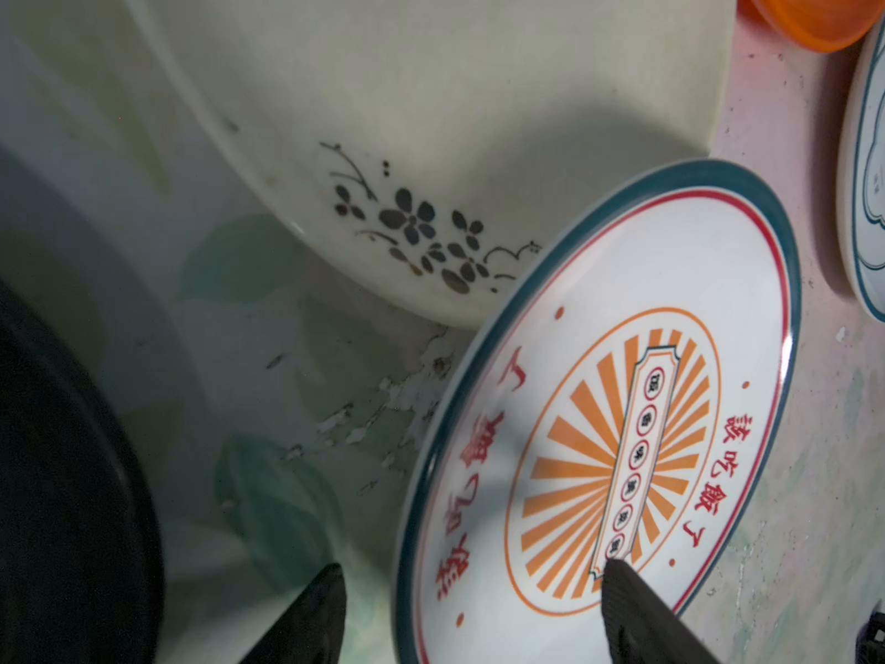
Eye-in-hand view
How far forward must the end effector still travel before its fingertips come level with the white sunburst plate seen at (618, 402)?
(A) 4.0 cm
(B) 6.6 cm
A
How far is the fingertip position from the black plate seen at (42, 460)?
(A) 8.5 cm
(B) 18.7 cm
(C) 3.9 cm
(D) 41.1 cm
A
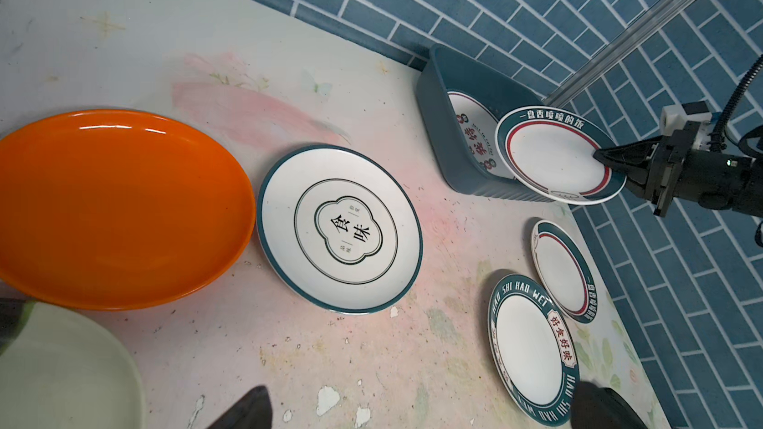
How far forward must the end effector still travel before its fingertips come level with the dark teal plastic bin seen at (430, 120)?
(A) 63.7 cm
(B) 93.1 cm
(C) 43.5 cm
C
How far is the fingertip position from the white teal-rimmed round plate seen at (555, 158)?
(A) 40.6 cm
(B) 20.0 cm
A
